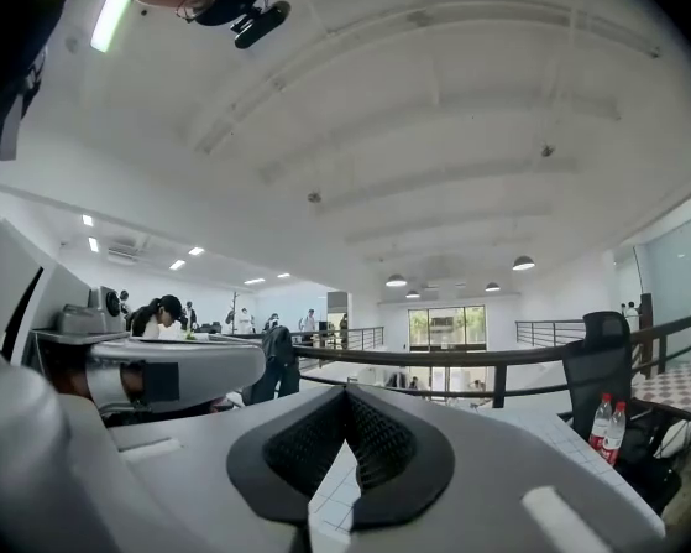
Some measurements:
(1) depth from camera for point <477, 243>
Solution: 418cm
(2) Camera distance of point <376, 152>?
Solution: 239cm
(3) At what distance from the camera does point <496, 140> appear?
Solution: 188cm
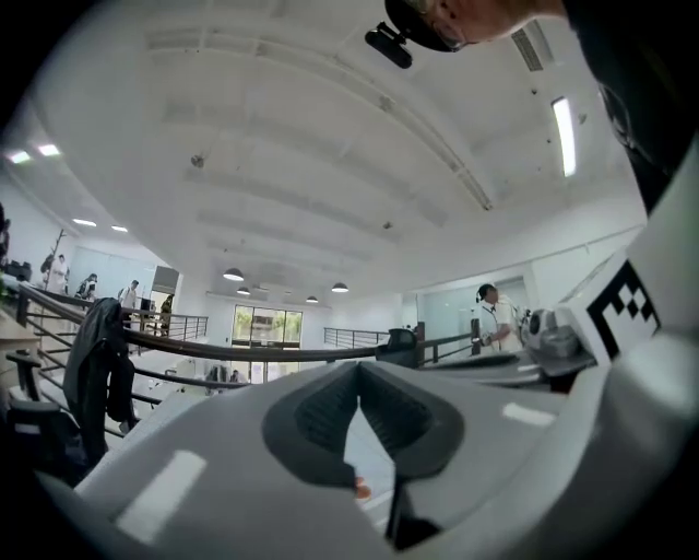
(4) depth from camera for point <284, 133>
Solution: 168cm
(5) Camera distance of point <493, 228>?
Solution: 253cm
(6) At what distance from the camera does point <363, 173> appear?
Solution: 239cm
